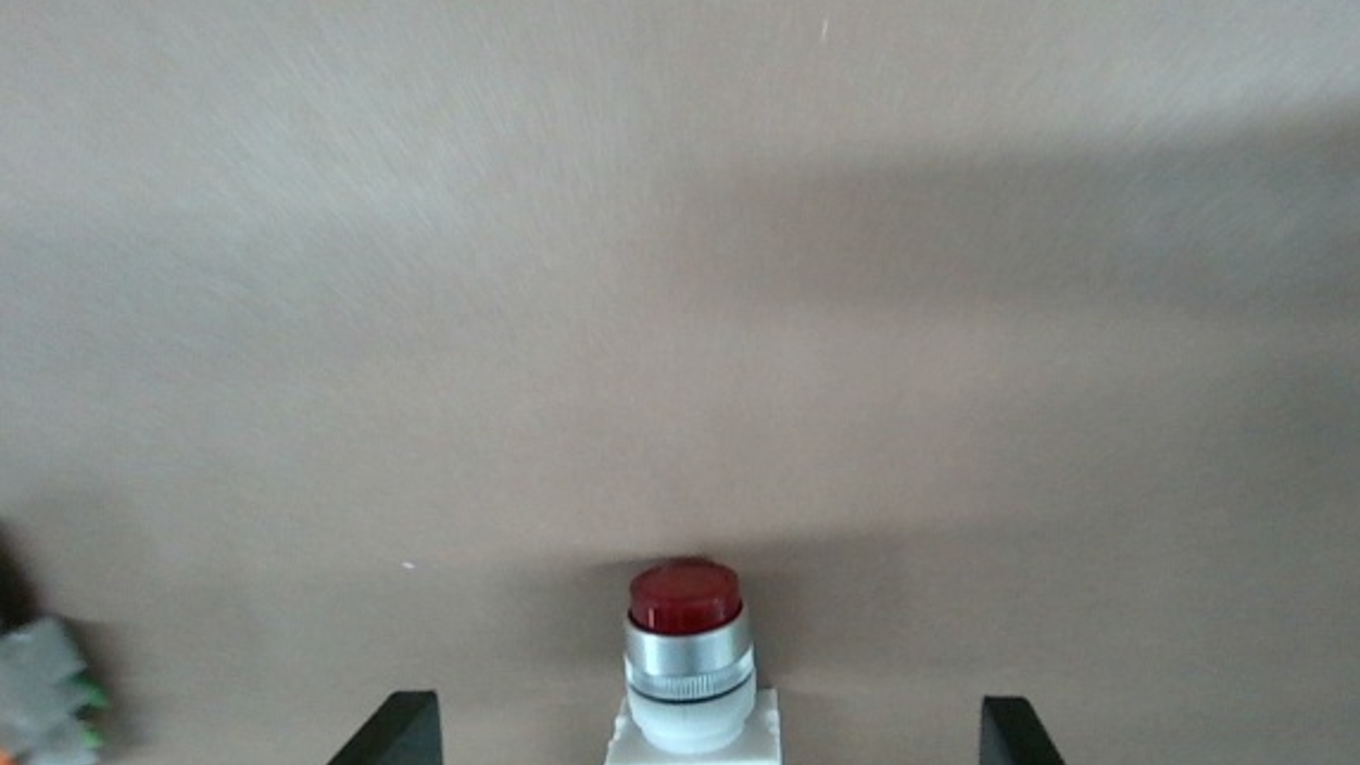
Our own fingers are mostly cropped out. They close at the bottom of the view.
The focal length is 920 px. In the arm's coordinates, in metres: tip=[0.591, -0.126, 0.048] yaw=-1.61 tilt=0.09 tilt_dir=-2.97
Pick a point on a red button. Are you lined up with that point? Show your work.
Red button: at (693, 735)
Spot straight below the gripper: (715, 690)
Error right in the image: about -0.005 m
Error up in the image: about -0.010 m
Image right, in the arm's axes = (cos(yaw), sin(yaw)) = (cos(-1.61), sin(-1.61)) = (-0.039, -0.999)
Image up, in the arm's axes = (-sin(yaw), cos(yaw)) = (0.999, -0.039)
Move = error right * image right + error up * image up = -0.005 * (-0.039, -0.999) + (-0.010) * (0.999, -0.039) = (-0.010, 0.005) m
New position = tip + move = (0.591, -0.126) + (-0.010, 0.005) = (0.581, -0.121) m
Distance to move = sqrt((-0.010)^2 + 0.005^2) = 0.011 m
Lined up (within 0.02 m)? 0.011 < 0.02, so yes
